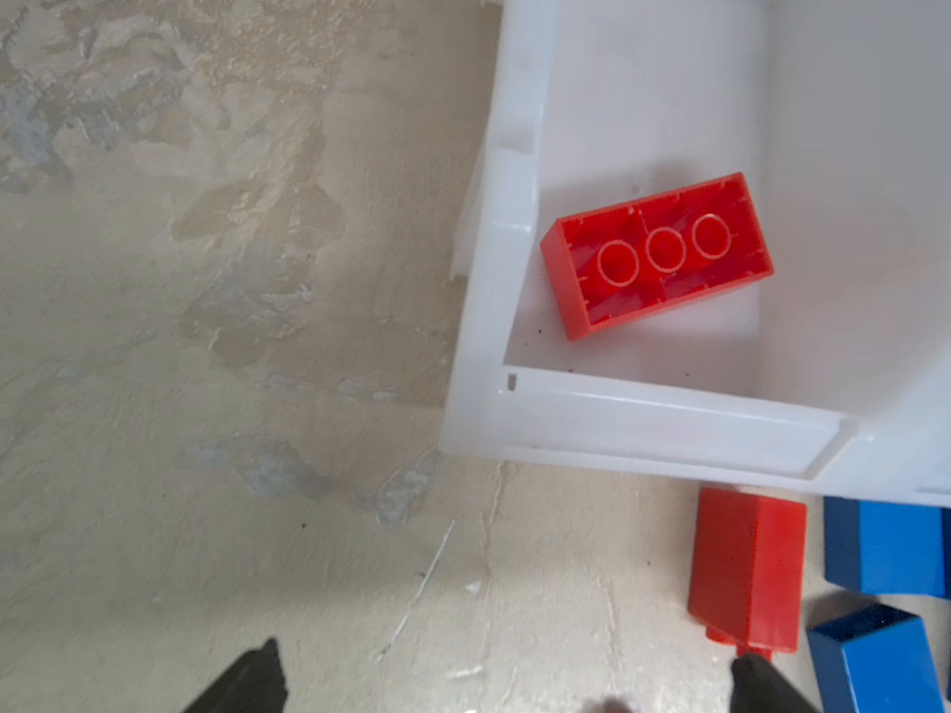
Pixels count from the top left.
Query: Which direction, right or left from the camera's perspective, does the blue brick at pixel x=872, y=649 travel if someone pushes it directly toward the red lego at pixel x=671, y=248?
Result: Left
Query: Would a robot be mistaken if it reported that the blue brick at pixel x=872, y=649 appears left of the red lego at pixel x=671, y=248 in the camera image?
Result: Yes
Query: If you crop this photo a little at a time from the top edge, which of the blue brick at pixel x=872, y=649 or the red lego at pixel x=671, y=248 gets cut off first?
Result: The red lego
